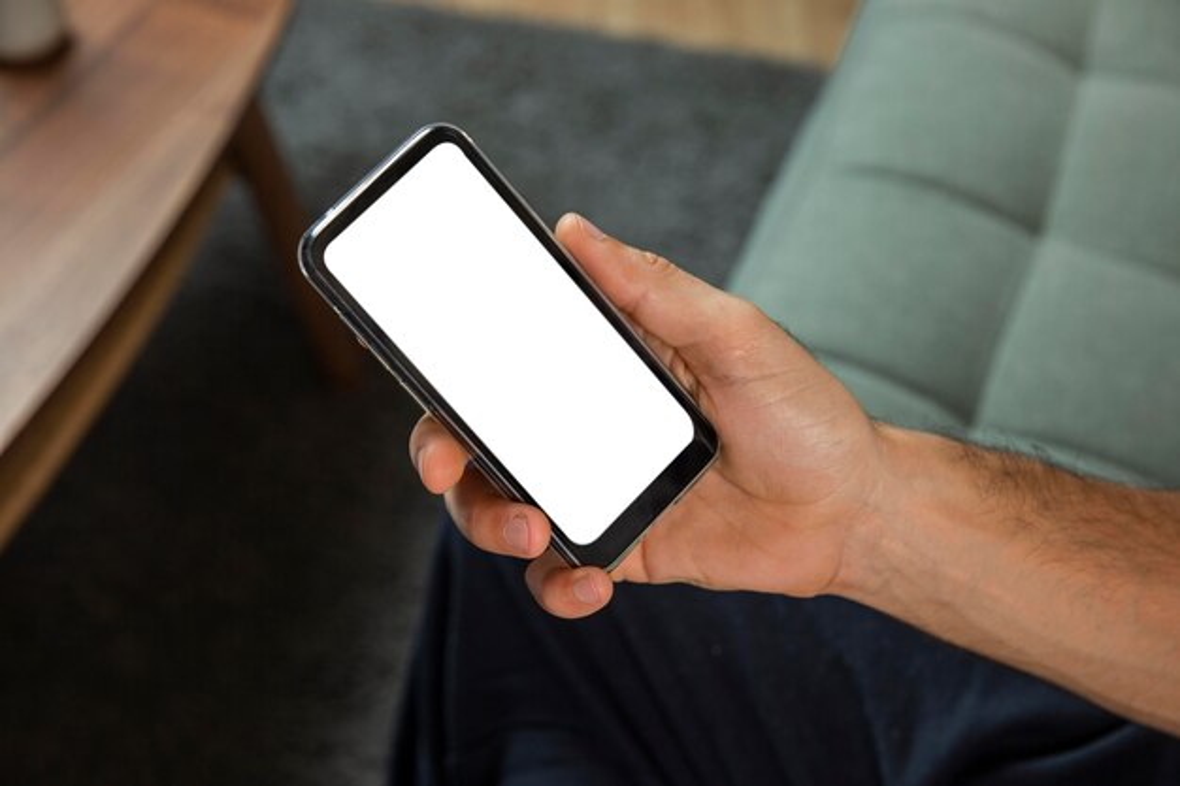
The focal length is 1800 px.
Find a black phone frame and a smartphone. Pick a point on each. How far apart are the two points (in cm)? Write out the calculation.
Black phone frame: pixel (442, 409), depth ≈ 60.3 cm
Smartphone: pixel (508, 343), depth ≈ 61.3 cm
Gap across the image ≈ 3.1 cm
Depth gap = 61.3 - 60.3 = 1.0 cm
Total distance = √(gap across the image² + depth gap²) = √(3.1² + 1.0²) = 3.3 cm
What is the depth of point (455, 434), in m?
0.608
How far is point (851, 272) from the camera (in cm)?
78.1
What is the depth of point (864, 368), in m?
0.752
